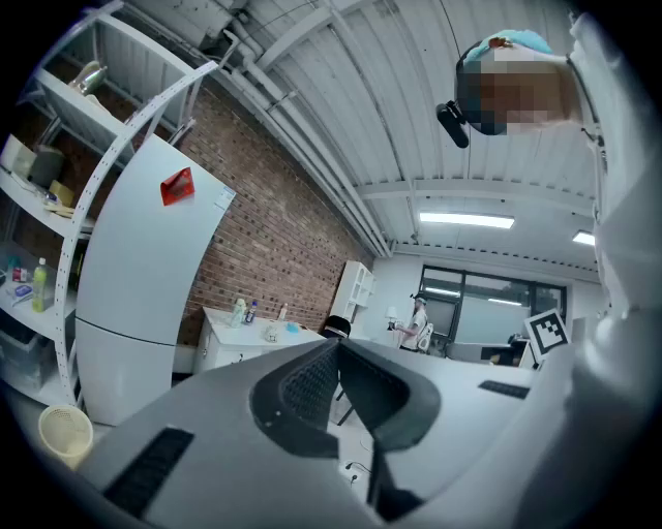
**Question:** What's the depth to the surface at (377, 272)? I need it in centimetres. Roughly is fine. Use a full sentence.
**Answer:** Seen from the camera, the surface at (377, 272) lies at a depth of 362 centimeters.

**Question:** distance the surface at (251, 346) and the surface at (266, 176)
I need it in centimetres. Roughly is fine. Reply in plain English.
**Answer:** Straight-line distance, the surface at (251, 346) to the surface at (266, 176): 150 centimeters.

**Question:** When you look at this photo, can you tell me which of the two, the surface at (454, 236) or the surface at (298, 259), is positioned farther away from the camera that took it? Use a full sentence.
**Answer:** Out of the surface at (454, 236) and the surface at (298, 259), the one further from the camera is the surface at (454, 236).

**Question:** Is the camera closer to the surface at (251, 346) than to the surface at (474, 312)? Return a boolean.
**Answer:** true

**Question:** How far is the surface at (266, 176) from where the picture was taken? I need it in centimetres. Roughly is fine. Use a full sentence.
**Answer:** In this image, the depth of the surface at (266, 176) is roughly 138 centimeters.

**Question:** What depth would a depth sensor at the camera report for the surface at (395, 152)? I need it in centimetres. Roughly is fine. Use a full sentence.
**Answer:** The surface at (395, 152) lies at roughly 153 centimeters from the camera.

